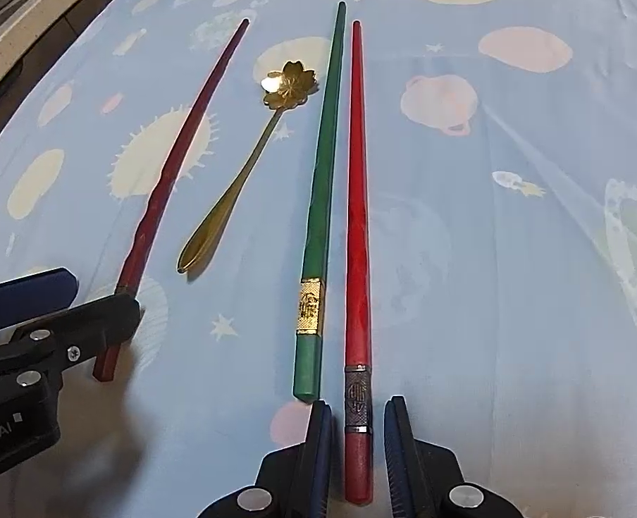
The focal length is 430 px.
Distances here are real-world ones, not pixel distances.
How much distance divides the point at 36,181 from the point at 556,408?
1.006 feet

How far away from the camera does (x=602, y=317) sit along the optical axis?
11.5cm

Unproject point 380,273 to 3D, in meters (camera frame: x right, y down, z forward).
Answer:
(0.021, 0.005, 0.144)

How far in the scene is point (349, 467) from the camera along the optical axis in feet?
0.368

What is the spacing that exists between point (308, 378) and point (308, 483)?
4.8cm

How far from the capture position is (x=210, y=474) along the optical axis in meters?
0.123

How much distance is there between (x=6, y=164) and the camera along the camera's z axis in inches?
11.04

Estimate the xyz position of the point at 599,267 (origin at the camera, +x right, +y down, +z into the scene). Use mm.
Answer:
(92, 1, 123)

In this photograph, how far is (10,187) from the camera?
0.257 metres

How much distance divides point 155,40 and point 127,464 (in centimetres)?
29.9

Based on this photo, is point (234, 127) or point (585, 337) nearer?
point (585, 337)

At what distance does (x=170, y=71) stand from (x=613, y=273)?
0.269 meters

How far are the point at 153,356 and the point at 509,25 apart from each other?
23.9 centimetres

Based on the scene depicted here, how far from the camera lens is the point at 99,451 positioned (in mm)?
137

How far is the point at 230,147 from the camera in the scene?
19.8cm

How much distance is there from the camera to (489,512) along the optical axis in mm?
65

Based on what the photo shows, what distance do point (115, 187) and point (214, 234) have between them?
3.28 inches

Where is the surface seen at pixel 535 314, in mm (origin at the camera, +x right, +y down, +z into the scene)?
(66, 16, 122)

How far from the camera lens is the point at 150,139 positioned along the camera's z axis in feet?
0.728

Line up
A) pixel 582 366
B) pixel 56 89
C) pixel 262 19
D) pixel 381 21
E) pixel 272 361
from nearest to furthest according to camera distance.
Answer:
pixel 582 366
pixel 272 361
pixel 381 21
pixel 262 19
pixel 56 89

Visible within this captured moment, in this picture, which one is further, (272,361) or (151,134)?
(151,134)

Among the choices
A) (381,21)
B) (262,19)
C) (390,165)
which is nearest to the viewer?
(390,165)

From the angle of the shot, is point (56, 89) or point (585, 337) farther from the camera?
point (56, 89)
